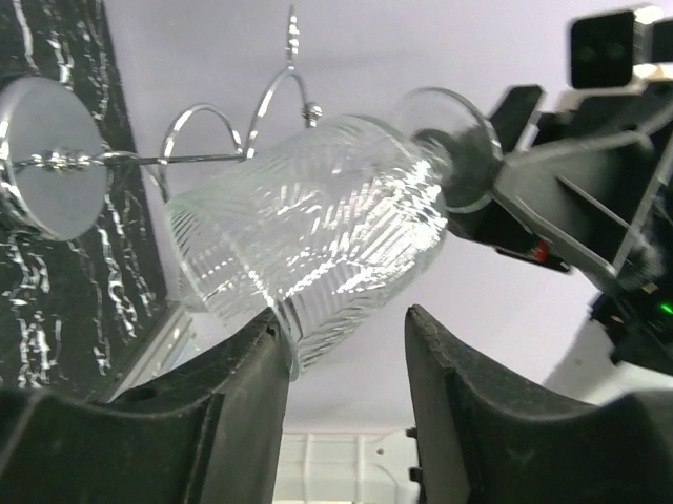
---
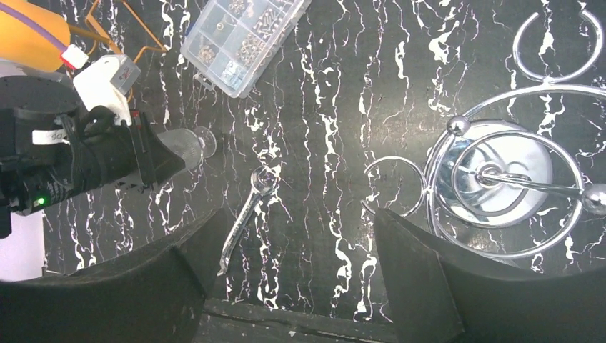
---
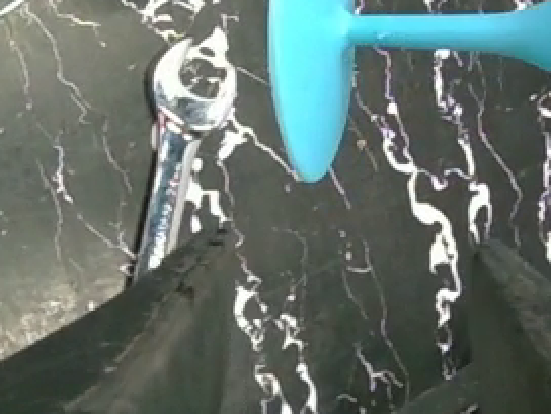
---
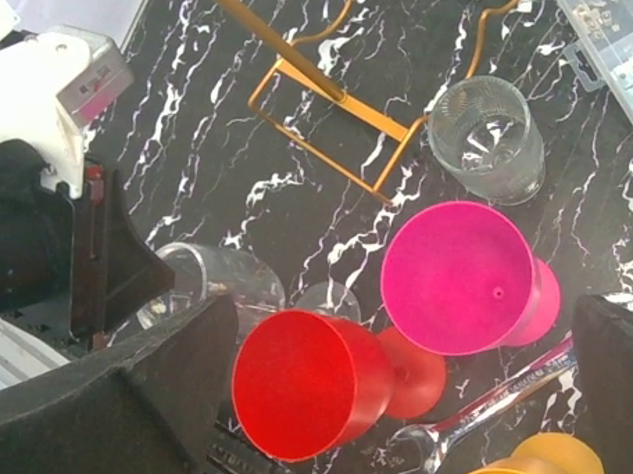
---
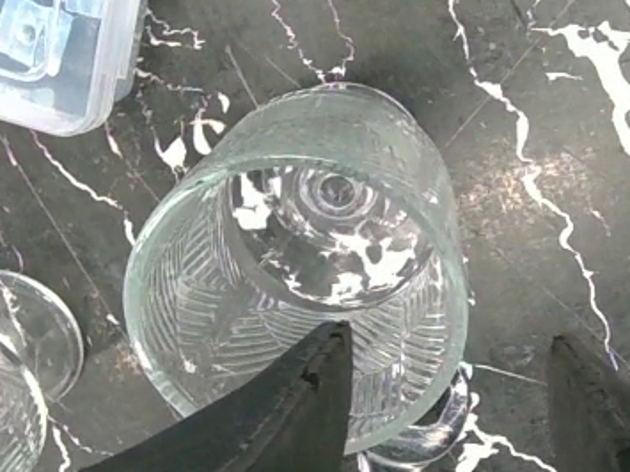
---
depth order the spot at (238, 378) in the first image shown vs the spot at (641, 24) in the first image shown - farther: the spot at (641, 24) in the first image shown
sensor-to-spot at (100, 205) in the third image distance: 0.44 m
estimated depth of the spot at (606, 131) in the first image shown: 0.20 m
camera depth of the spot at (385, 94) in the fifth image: 0.25 m
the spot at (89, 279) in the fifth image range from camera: 0.28 m
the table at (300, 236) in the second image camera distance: 0.51 m
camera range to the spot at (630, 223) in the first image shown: 0.20 m
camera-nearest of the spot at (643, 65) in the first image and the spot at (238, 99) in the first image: the spot at (643, 65) in the first image
